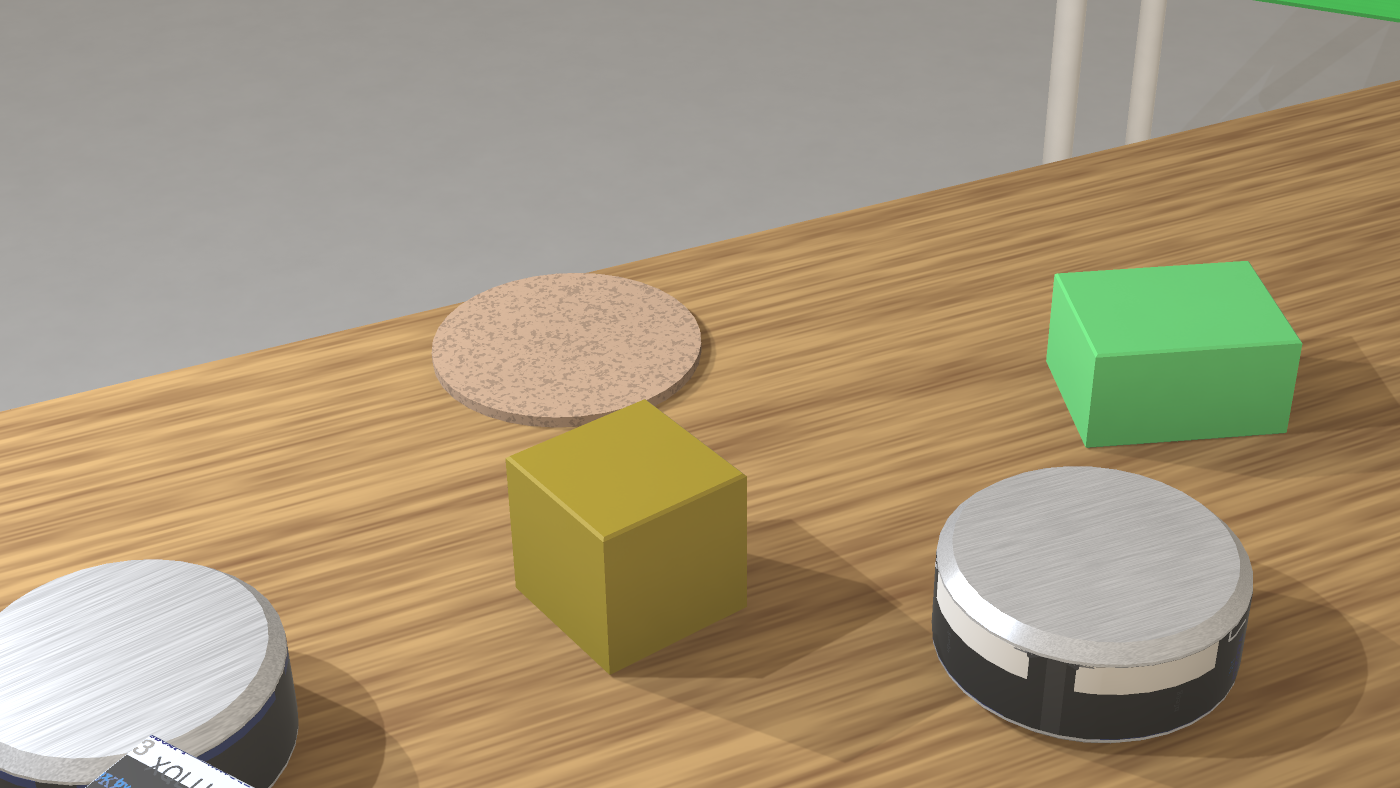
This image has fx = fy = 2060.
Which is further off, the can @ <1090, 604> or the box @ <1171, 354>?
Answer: box
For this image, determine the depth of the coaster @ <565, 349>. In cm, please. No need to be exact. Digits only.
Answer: 70
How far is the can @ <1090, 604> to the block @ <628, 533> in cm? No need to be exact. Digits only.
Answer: 12
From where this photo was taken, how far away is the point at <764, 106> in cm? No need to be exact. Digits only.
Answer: 265
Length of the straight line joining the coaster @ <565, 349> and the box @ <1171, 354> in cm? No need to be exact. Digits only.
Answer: 20
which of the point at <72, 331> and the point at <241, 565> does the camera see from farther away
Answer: point at <72, 331>
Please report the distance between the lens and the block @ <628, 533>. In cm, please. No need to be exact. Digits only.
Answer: 55
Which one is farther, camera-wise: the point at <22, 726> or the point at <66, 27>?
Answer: point at <66, 27>
